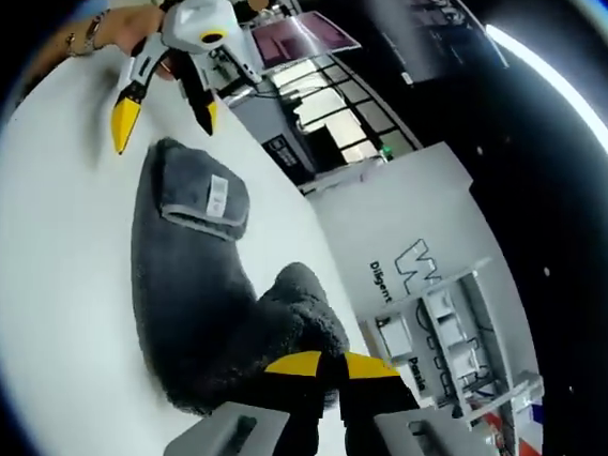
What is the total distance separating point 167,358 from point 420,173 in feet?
7.145

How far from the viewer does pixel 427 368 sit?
1.264 metres

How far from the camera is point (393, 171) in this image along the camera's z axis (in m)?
1.916

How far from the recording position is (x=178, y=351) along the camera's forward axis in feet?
0.484

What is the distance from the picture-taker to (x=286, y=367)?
0.273ft

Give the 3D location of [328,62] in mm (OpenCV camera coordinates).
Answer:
(419, -3755, 4089)

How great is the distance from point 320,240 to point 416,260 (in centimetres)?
118.6

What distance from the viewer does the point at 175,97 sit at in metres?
0.289

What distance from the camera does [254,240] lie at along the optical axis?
385 mm

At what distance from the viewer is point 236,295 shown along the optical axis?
25.3 centimetres

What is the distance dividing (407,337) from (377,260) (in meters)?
0.675

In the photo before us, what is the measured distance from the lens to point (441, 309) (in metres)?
1.379

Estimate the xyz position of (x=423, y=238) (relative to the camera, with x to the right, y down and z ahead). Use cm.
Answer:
(99.5, 7.1, 170.9)

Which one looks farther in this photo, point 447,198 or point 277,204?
point 447,198

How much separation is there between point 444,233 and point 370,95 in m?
3.184

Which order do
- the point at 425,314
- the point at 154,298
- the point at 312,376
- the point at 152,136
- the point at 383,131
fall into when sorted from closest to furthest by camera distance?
the point at 312,376 → the point at 154,298 → the point at 152,136 → the point at 425,314 → the point at 383,131

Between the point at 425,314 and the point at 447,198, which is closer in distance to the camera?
the point at 425,314

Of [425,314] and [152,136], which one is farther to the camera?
[425,314]

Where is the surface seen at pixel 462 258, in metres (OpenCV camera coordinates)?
(1.345, 0.236, 1.571)

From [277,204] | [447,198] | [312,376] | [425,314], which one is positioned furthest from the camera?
[447,198]

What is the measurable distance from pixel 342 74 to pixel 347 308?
4.723 meters

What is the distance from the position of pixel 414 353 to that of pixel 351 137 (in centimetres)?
330.6

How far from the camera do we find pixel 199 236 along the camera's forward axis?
0.795 ft
